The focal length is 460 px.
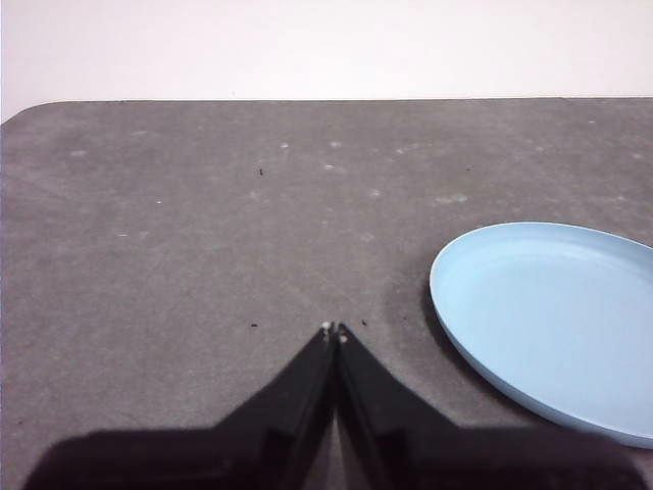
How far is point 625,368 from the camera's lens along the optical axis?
27.7cm

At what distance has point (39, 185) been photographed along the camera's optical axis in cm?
46.1

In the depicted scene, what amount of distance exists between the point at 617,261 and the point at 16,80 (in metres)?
0.797

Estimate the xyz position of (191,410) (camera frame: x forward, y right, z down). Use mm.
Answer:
(247, -76, 88)

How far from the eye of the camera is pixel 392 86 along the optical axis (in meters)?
0.757

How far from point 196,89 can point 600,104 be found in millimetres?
656

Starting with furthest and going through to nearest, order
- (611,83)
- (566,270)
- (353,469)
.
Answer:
(611,83) > (566,270) > (353,469)

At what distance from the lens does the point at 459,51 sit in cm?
74.1

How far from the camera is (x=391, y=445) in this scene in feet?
0.203

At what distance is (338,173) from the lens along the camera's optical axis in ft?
1.682

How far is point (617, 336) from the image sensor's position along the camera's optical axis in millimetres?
300

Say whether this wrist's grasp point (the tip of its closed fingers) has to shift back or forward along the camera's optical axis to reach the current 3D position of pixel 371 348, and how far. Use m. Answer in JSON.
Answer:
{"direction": "forward", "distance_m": 0.157}

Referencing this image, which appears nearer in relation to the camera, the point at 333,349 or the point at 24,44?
the point at 333,349

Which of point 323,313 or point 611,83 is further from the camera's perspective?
point 611,83

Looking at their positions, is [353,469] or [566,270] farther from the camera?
[566,270]

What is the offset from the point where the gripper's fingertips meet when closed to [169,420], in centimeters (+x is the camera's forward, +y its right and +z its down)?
(11.0, -8.6, 6.4)

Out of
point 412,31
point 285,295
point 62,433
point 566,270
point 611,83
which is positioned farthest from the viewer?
point 611,83

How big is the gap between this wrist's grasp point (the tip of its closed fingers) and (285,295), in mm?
202

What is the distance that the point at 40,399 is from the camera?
9.81 inches

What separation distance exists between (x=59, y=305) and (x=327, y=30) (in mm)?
559

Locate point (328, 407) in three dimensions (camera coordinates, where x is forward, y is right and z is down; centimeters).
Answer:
(10.8, -0.2, 3.8)

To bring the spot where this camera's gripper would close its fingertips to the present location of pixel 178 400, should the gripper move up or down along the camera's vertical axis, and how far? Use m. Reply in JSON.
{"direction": "down", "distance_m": 0.057}

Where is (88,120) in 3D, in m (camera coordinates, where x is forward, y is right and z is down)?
(0.628, -0.332, -0.169)

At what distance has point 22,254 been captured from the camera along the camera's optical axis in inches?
14.18

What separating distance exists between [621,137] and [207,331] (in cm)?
62.2

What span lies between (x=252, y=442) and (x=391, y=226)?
1.217 ft

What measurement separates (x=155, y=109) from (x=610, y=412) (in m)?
0.660
